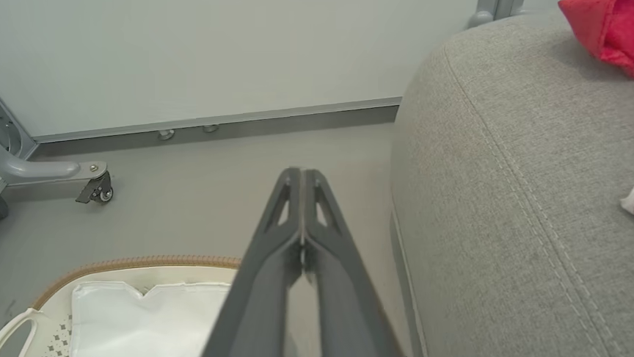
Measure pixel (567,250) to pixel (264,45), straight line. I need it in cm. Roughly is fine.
About 56 centimetres
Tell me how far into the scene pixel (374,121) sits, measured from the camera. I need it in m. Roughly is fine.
About 0.80 metres
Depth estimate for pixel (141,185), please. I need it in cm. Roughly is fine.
About 73 centimetres
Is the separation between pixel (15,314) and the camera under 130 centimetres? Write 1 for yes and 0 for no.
1
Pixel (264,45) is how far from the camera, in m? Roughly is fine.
About 0.63 metres
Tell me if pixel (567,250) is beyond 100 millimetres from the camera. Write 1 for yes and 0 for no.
1
